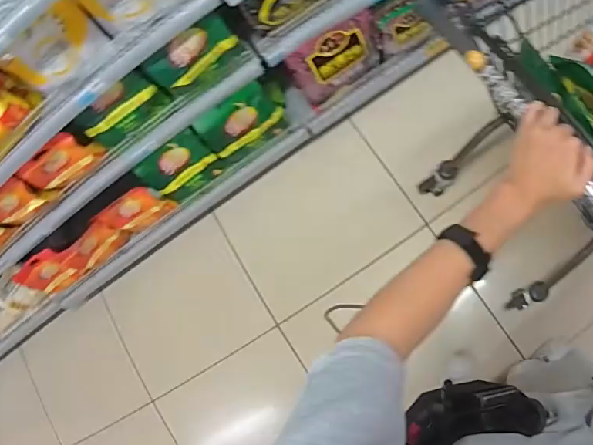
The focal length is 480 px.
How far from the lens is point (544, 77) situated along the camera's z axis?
721mm

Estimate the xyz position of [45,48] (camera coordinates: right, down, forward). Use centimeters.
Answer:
(-60.0, -37.8, 94.6)

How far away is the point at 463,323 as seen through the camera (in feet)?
4.69

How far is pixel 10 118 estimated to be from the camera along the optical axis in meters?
1.01

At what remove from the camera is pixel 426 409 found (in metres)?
0.60

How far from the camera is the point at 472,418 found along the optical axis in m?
0.55

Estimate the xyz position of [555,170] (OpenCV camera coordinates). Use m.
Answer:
(0.283, -0.052, 0.465)

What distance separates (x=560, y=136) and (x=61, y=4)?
3.272ft

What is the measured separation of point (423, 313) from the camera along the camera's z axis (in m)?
0.44

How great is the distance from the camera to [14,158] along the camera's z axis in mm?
1120

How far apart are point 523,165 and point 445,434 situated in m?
0.33

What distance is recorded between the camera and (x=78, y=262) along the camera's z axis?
155.9cm

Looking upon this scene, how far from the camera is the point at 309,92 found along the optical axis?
1425 mm

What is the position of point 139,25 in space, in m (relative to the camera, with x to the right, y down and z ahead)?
(-0.377, -0.439, 0.993)
